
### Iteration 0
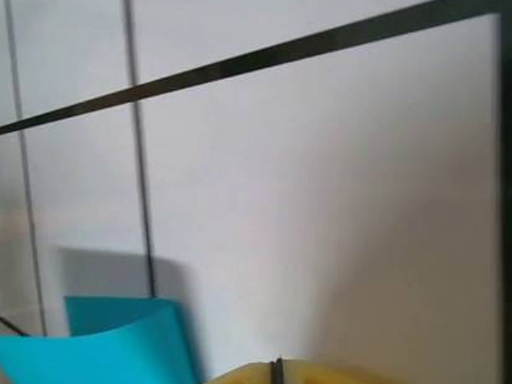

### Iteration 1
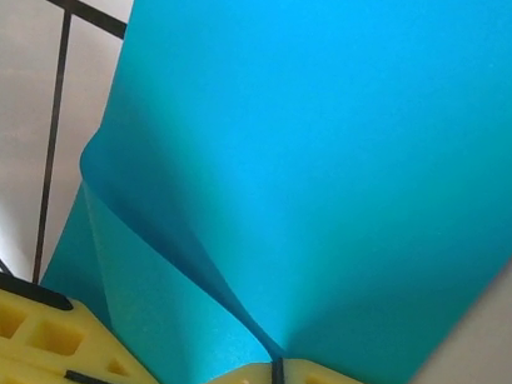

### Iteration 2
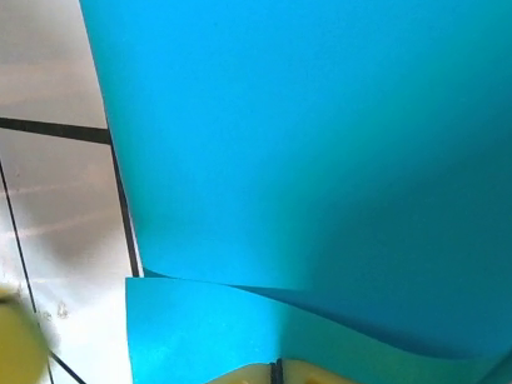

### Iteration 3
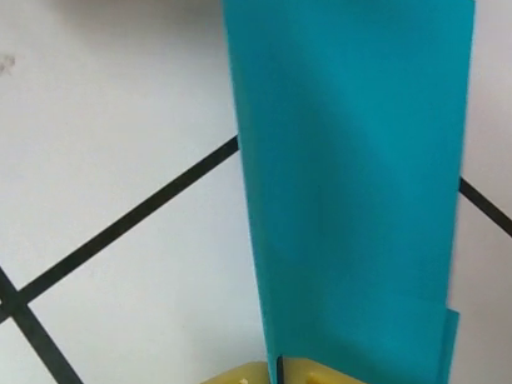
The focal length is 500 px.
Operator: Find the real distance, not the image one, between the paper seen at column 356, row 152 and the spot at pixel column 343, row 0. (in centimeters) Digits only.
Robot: 5.4
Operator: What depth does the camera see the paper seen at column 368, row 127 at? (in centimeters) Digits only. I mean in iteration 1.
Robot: 8.0
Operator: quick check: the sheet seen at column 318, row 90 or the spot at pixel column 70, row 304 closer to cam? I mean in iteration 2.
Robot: sheet seen at column 318, row 90
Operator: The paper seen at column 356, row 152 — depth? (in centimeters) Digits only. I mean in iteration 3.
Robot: 12.8
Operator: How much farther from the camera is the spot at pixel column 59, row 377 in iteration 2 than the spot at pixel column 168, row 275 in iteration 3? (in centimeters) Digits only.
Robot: 10.1
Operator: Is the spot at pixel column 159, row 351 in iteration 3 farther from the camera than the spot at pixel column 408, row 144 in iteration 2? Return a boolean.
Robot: True
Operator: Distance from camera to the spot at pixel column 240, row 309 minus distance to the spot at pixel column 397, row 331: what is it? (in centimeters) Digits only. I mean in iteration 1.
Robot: 2.3
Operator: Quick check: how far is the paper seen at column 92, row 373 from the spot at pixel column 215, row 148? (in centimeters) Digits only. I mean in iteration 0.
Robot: 7.5
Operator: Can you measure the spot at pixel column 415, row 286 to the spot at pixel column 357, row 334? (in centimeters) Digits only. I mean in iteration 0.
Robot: 1.6
